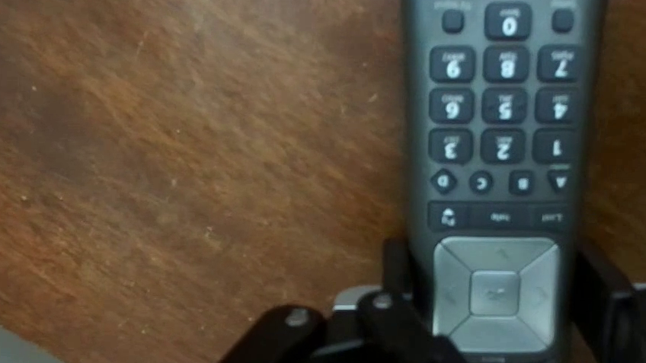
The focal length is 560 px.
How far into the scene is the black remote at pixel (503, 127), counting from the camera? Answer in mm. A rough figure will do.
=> Approximately 136 millimetres
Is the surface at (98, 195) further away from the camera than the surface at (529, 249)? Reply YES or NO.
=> YES
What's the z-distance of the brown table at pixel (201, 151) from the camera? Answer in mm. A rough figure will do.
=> Approximately 176 millimetres
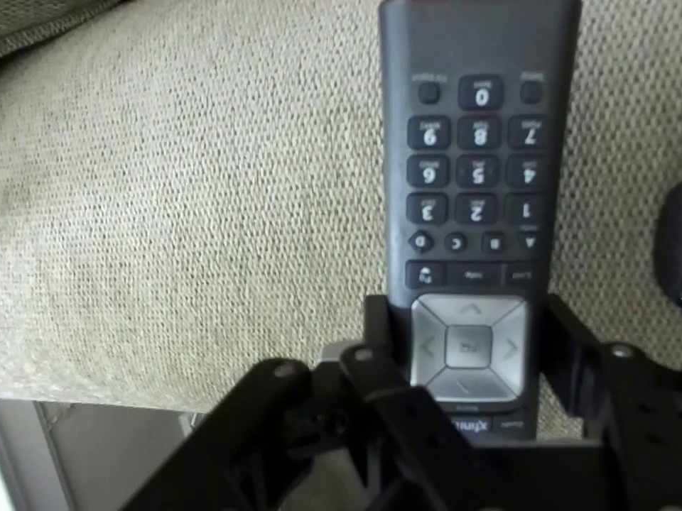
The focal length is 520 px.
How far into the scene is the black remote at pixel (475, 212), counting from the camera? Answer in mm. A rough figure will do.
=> Approximately 137 millimetres
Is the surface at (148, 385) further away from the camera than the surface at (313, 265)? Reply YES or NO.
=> YES
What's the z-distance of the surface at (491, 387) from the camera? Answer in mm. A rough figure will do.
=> Approximately 150 millimetres
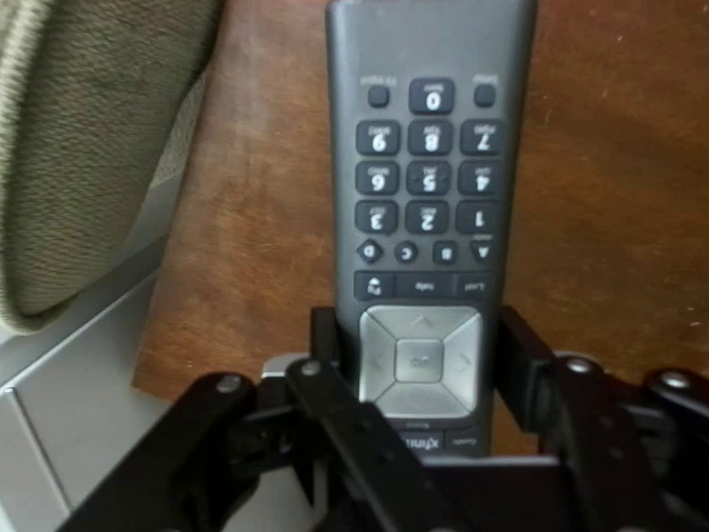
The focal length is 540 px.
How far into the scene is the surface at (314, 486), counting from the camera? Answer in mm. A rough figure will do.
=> Approximately 107 millimetres
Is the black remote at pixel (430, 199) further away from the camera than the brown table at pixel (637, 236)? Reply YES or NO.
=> NO
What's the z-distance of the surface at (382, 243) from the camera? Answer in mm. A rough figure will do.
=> Approximately 146 millimetres
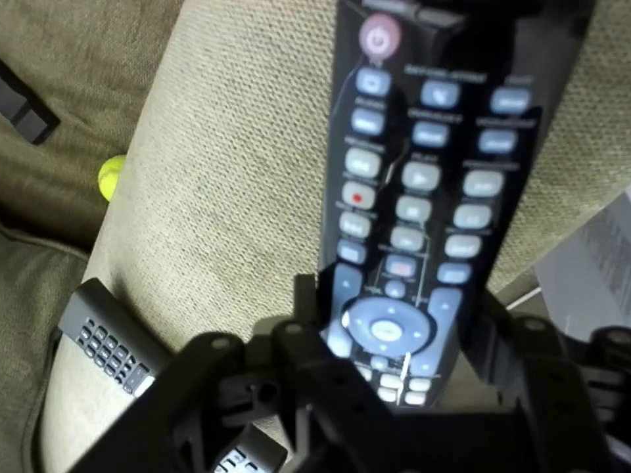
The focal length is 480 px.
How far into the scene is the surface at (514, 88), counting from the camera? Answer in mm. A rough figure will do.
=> Approximately 98 millimetres
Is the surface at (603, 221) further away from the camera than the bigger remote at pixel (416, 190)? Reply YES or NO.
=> YES
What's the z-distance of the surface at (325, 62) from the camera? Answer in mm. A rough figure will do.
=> Approximately 225 millimetres
